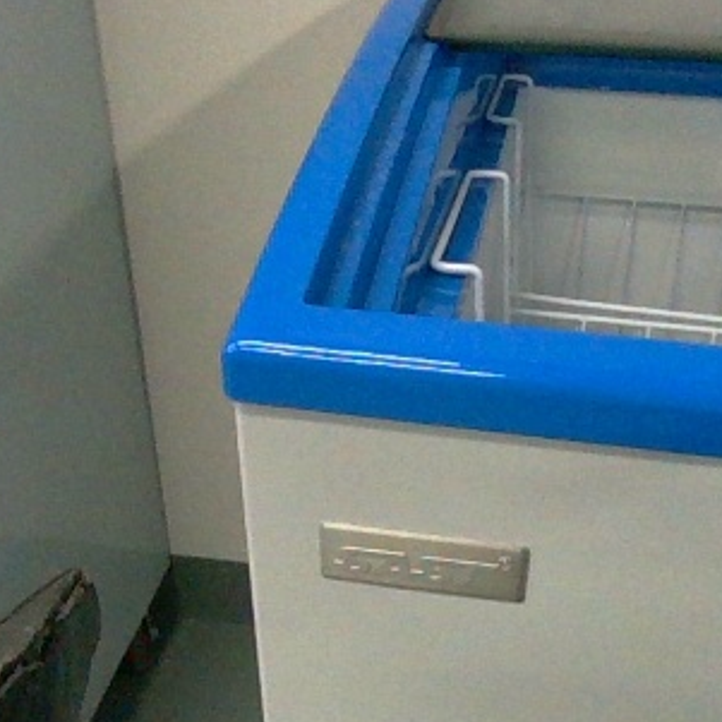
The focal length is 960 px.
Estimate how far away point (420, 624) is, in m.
0.349
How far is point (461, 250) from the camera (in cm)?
43.8
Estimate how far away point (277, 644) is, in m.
0.370
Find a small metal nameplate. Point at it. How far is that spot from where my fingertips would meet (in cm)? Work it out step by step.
Where the fingertips would meet: at (474, 614), depth ≈ 10.2 cm
Small metal nameplate: at (420, 564), depth ≈ 33.4 cm
Ahead = object depth − fingertip depth = 33.4 − 10.2 = 23.2 cm
Right of the fingertips ≈ 0.2 cm
Down from the fingertips ≈ 3.2 cm
Total distance = √(ahead² + right² + down²) = √(23.2² + 0.2² + 3.2²) = 23.4 cm
